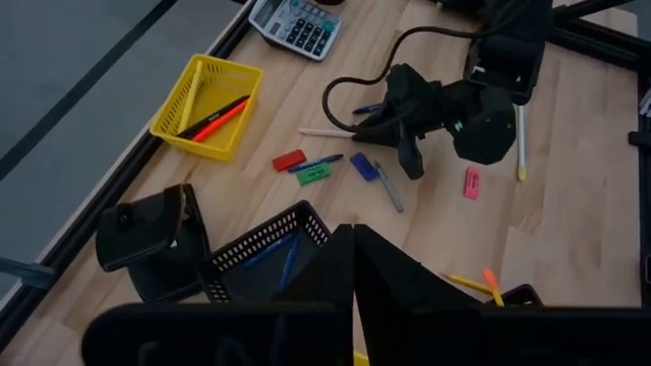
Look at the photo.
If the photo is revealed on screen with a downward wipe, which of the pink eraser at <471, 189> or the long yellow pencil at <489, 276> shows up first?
the pink eraser
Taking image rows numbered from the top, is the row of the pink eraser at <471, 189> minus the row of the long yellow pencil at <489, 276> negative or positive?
negative
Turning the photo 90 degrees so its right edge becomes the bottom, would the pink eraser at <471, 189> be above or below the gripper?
below
